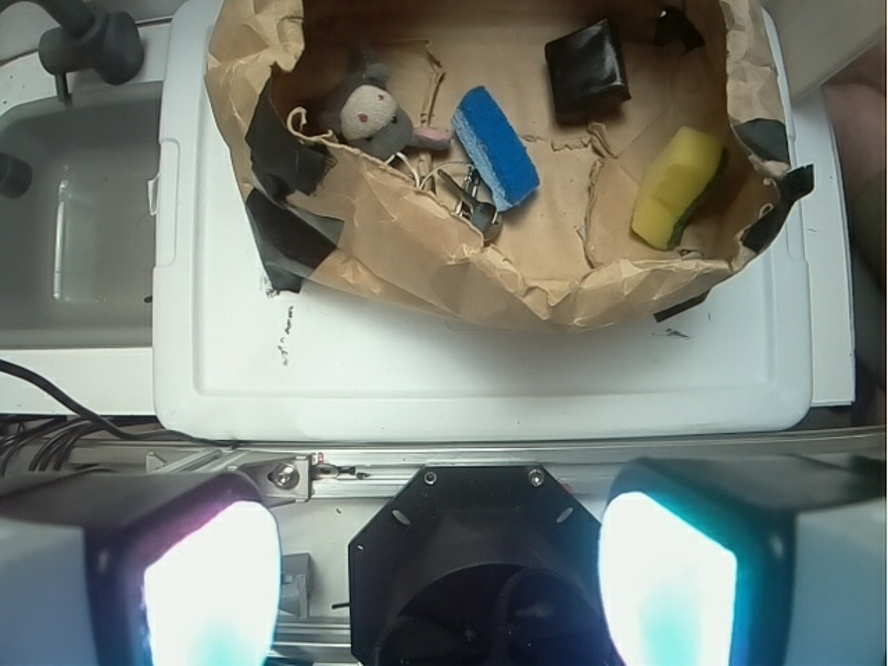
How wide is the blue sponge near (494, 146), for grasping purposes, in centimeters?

I'd say 3.1 centimeters.

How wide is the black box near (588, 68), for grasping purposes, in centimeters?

I'd say 4.1 centimeters.

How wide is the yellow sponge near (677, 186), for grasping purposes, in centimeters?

I'd say 3.5 centimeters.

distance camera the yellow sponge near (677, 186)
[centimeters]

That's 24.0 centimeters.

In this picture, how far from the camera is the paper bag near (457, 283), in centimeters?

It's roughly 17.3 centimeters from the lens.

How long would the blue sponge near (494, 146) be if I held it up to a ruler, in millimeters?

Approximately 70 millimeters.

